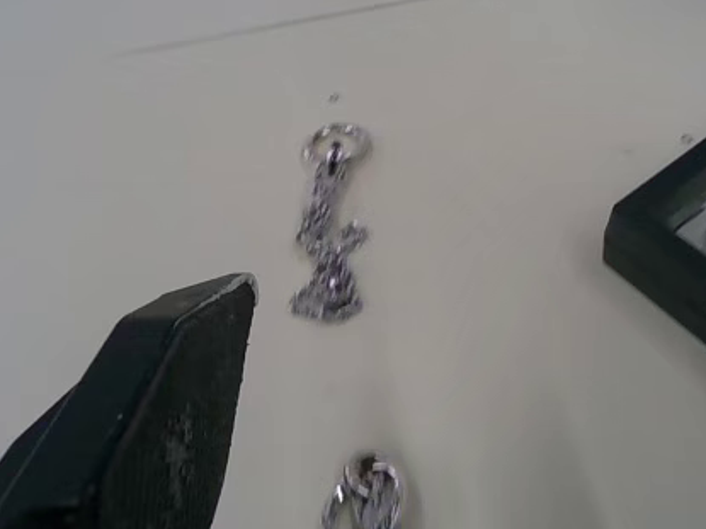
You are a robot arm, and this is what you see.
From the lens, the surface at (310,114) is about 22 cm away.
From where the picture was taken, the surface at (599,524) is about 13 cm away.
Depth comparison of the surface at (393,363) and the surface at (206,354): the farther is the surface at (393,363).
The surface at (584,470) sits 13 cm from the camera.
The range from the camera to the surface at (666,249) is 14 cm.
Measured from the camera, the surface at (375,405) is 15 cm away.
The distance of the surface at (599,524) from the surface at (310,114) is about 15 cm.
